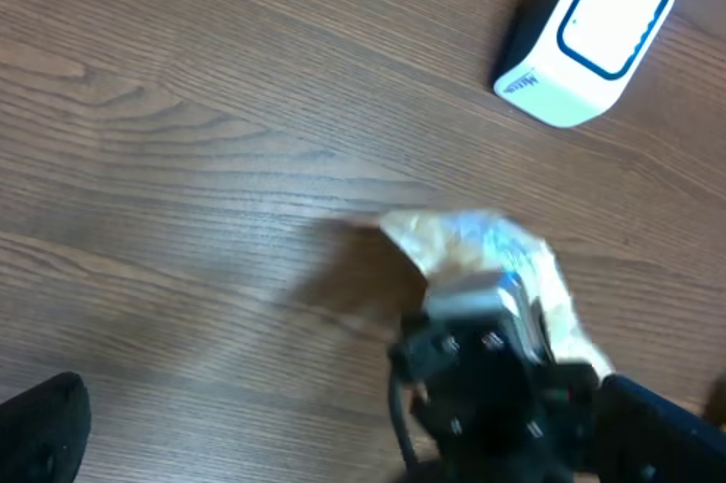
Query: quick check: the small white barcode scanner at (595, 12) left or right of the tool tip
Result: My answer: right.
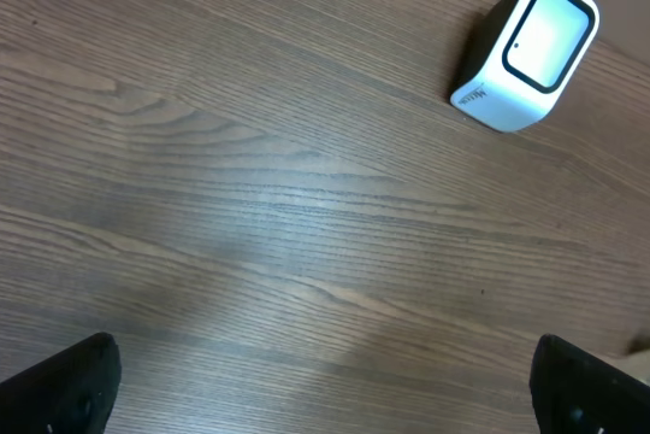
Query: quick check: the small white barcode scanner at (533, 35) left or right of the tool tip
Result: My answer: right.
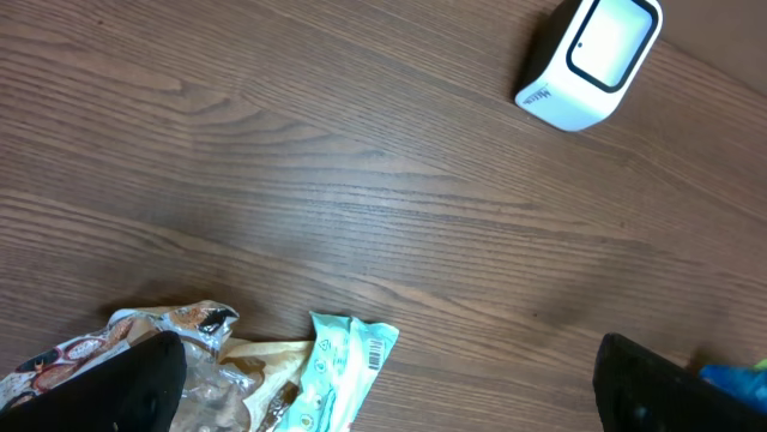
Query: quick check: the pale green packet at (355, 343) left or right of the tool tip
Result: My answer: left.
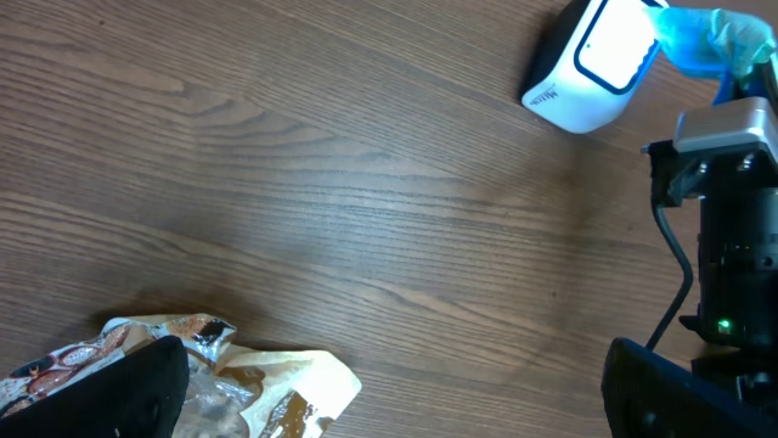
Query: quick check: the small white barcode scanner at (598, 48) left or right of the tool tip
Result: My answer: right.
